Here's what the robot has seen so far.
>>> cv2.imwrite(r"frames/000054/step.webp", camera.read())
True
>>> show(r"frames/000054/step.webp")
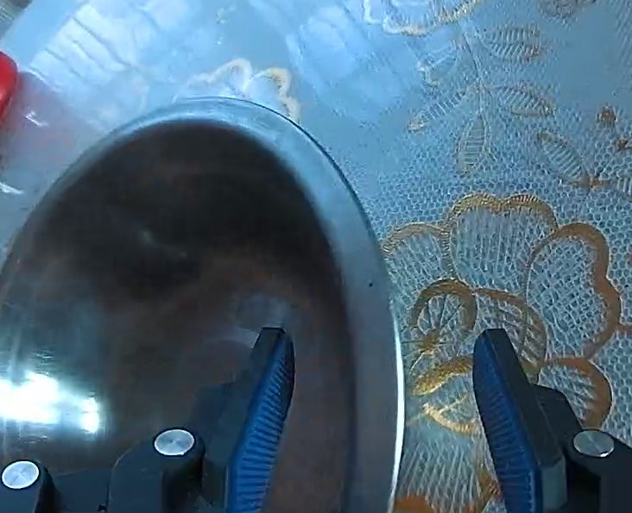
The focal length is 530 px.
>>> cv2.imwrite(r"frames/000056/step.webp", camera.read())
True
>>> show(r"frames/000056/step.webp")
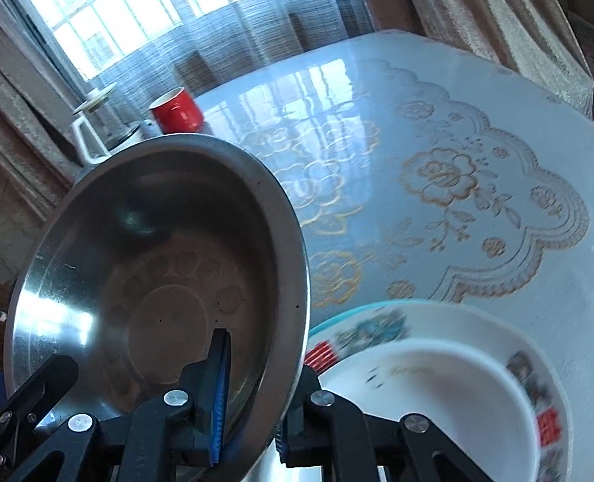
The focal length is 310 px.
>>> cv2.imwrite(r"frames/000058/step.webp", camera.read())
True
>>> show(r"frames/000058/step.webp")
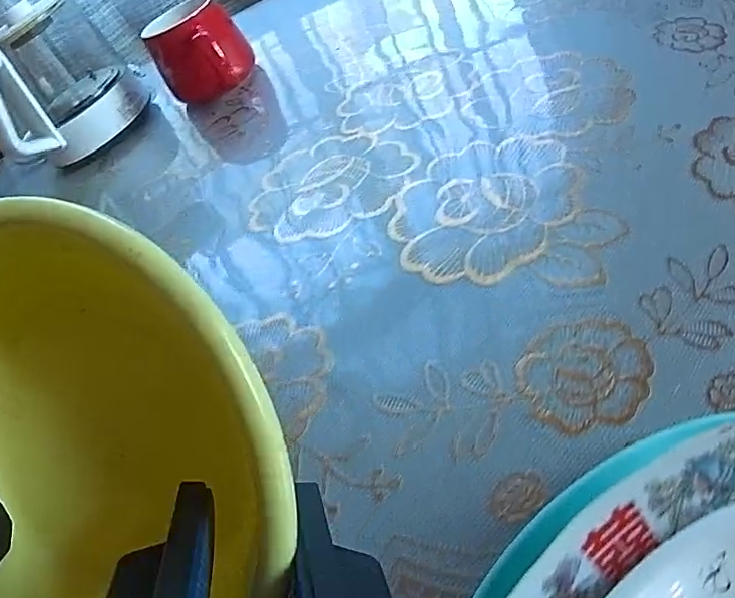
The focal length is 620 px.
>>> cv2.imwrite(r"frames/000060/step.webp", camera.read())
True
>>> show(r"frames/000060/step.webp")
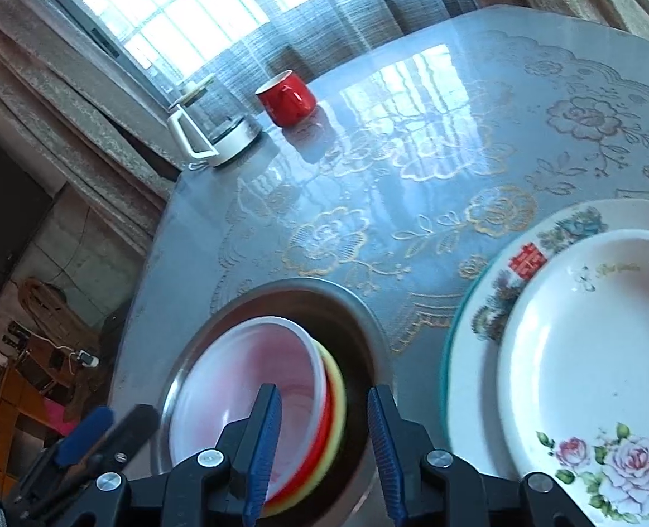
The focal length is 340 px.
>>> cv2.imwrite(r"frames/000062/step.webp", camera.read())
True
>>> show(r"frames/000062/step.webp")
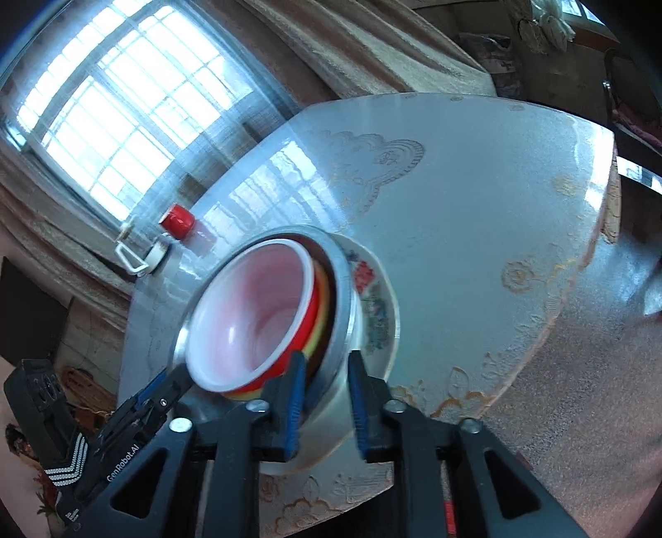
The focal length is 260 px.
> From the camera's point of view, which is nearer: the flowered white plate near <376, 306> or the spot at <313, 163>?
The flowered white plate near <376, 306>.
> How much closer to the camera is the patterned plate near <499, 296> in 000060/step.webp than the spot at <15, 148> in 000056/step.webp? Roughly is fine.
607 mm.
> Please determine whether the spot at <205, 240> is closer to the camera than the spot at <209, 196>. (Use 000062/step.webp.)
Yes.
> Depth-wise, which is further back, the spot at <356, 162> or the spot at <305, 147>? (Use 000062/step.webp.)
The spot at <305, 147>.
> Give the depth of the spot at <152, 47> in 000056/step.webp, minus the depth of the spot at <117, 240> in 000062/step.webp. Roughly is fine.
240 mm.
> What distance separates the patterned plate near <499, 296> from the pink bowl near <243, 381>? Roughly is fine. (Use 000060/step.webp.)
161 mm.
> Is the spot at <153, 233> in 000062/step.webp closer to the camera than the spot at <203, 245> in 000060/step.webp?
No.
